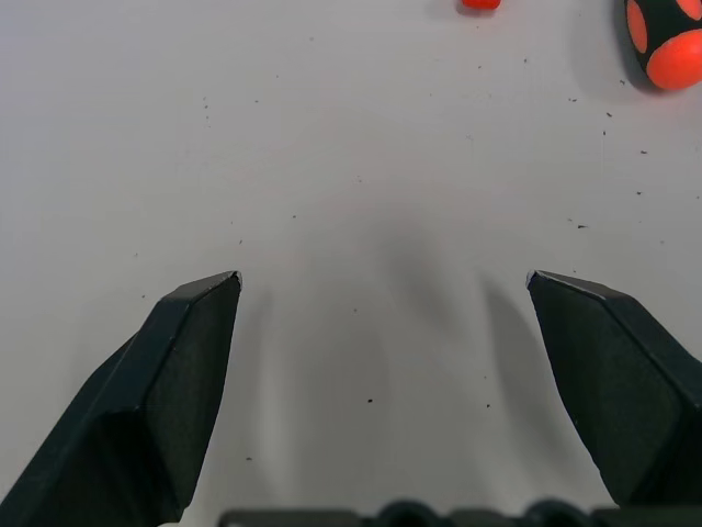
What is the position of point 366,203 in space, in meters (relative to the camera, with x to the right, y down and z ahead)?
(0.005, -0.020, 0.145)

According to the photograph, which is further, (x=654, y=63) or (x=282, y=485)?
(x=654, y=63)

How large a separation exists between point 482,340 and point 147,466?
90mm

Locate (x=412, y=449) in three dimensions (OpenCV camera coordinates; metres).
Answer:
(0.016, 0.048, 0.111)

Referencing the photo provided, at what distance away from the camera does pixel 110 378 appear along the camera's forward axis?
2.46 inches

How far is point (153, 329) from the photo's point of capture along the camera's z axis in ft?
0.228

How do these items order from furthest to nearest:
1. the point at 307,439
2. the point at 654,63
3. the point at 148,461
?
the point at 654,63
the point at 307,439
the point at 148,461

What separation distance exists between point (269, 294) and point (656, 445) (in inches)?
4.02

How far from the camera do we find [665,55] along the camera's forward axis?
0.486ft

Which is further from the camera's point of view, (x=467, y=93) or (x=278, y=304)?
(x=467, y=93)

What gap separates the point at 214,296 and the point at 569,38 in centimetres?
16.8

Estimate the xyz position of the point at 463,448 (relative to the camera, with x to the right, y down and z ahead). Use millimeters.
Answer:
(29, 47, 110)

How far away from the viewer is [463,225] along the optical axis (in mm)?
138

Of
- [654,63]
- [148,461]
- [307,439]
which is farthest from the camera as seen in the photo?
[654,63]

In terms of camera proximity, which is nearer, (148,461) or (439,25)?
(148,461)

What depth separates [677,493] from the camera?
62mm

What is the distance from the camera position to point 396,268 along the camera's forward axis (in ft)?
0.441

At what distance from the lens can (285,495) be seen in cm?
11.0

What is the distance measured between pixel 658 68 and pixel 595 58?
0.021 meters

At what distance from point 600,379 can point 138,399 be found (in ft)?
0.247

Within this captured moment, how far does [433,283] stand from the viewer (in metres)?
0.131

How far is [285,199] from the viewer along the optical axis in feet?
0.486

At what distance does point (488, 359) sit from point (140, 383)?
0.090m
